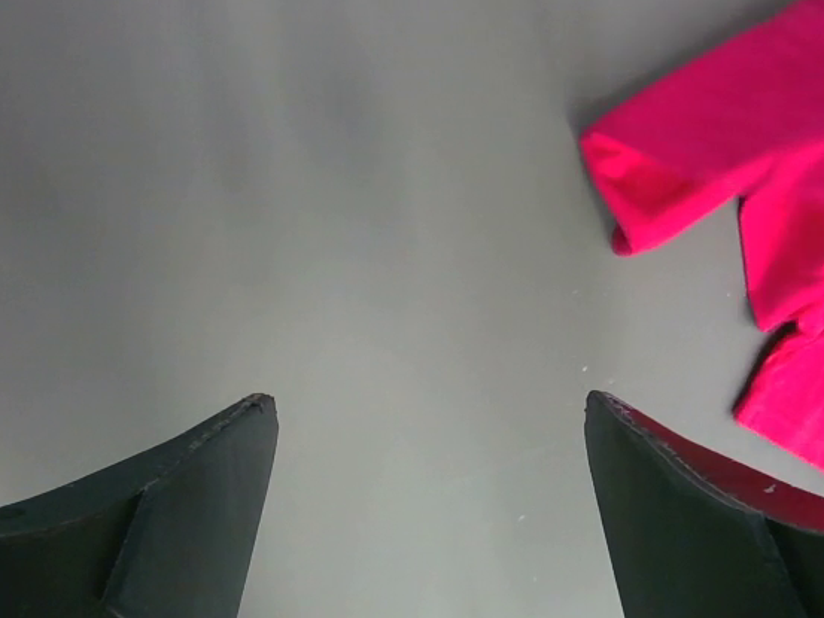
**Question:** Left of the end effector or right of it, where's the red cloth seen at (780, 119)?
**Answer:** right

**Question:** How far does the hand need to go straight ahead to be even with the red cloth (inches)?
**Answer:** 5.8

